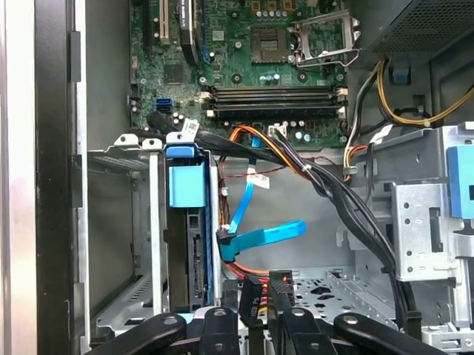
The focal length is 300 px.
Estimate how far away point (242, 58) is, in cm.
33.3
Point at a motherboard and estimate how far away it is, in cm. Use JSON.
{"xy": [212, 61], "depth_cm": 33.1}
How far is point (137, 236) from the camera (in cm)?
33.5
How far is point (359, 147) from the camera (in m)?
0.306
